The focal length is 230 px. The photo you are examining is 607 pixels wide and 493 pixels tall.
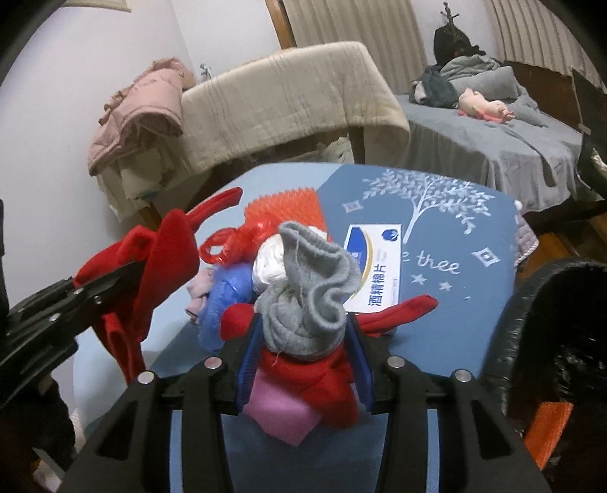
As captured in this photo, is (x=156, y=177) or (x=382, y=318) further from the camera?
(x=156, y=177)

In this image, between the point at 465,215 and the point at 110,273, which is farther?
the point at 465,215

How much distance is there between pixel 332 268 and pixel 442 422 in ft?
0.248

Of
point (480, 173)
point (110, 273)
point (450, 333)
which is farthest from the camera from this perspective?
point (480, 173)

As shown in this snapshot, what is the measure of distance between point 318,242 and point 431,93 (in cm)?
166.9

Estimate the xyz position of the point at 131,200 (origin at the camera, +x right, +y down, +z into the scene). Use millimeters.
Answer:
(-652, -222, 687)

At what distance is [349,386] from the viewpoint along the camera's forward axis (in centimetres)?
11.2

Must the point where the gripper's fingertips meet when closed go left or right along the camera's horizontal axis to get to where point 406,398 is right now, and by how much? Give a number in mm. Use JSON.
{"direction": "right", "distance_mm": 29}

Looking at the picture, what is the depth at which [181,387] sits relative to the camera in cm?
6.5

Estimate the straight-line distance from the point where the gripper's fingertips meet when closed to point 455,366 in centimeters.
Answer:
11.7

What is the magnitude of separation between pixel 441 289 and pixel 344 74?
61.5cm

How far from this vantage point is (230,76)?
479 mm

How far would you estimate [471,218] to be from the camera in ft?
0.772

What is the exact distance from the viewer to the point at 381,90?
47.0 cm

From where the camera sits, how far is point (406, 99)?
1364 mm

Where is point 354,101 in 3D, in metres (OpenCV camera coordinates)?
(0.140, -0.438, 0.529)

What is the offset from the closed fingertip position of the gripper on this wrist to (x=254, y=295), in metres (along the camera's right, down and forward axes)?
(-0.045, -0.003, 0.075)

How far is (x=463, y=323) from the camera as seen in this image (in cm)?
15.1

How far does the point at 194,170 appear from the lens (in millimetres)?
663

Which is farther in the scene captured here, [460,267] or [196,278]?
[196,278]

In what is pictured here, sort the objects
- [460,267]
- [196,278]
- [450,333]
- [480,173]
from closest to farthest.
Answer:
[450,333] < [460,267] < [196,278] < [480,173]

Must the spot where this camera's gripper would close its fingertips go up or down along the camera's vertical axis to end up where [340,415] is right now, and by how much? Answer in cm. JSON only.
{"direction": "down", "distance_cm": 5.0}

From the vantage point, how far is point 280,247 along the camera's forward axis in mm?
209

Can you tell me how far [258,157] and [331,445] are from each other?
2.500 meters

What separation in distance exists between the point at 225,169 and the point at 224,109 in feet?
5.346

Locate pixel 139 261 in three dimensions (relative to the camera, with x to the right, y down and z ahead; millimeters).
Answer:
(-99, 1, 116)

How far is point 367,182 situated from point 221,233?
246 mm
